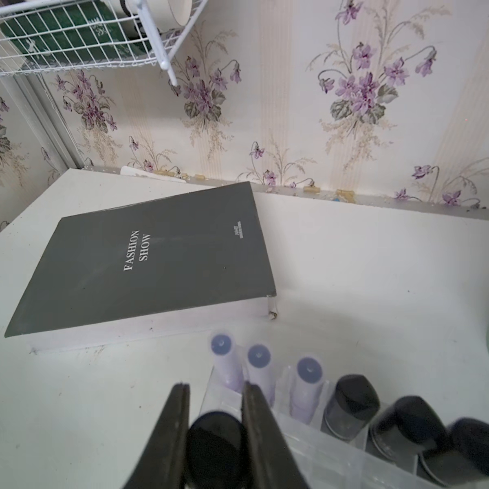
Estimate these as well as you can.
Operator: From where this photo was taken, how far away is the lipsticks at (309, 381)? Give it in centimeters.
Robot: about 13.9 centimeters
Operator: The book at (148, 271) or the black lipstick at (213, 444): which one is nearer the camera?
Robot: the black lipstick
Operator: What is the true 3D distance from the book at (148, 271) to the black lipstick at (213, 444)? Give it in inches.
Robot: about 9.1 inches
